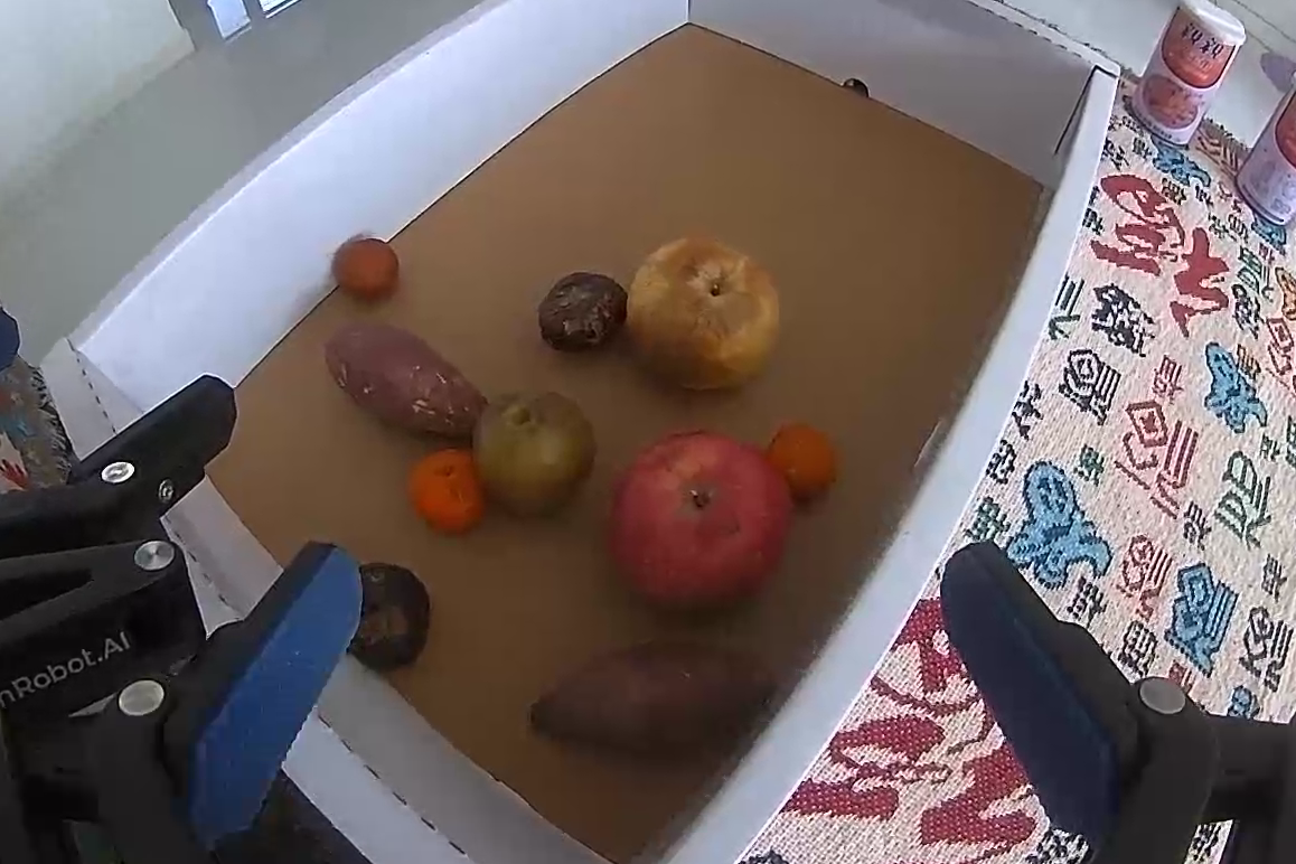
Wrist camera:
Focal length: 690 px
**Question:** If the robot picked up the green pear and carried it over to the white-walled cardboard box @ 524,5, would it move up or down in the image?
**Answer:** Up.

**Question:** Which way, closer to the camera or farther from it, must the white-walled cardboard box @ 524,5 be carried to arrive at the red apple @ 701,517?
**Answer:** Closer.

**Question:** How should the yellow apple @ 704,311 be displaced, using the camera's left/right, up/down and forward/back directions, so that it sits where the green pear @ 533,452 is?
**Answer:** 65 mm left, 53 mm down and 24 mm back.

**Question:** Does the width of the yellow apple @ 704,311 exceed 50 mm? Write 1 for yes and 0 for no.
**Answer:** 1

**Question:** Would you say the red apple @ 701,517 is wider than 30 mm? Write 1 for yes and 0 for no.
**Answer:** 1

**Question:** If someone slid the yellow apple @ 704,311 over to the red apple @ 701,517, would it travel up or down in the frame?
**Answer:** Down.

